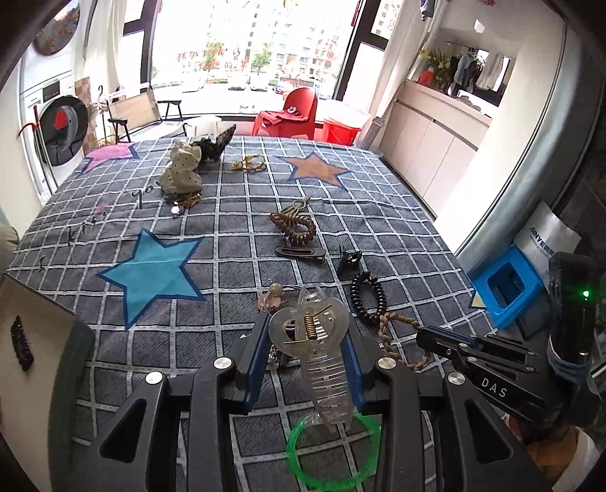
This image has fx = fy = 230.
> what is distance of the surface at (221, 71) to the camera
Use a full sentence.
The surface at (221, 71) appears at a camera distance of 1.420 m.
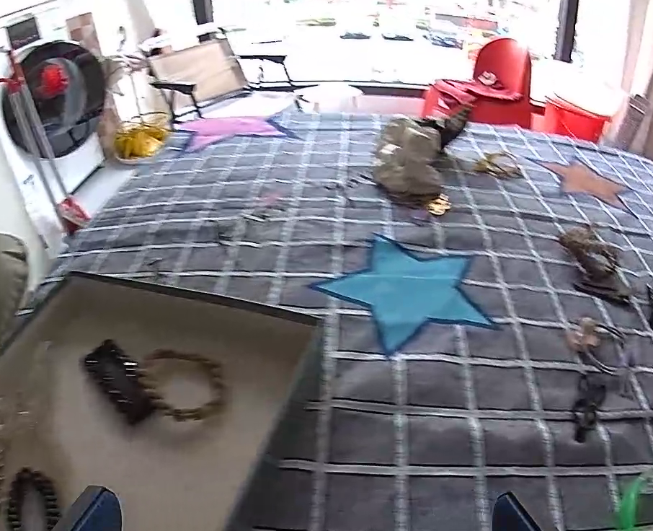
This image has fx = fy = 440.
> what is distance of the surface at (379, 338) to the camera
Use a full sentence.
The surface at (379, 338) appears at a camera distance of 0.286 m.
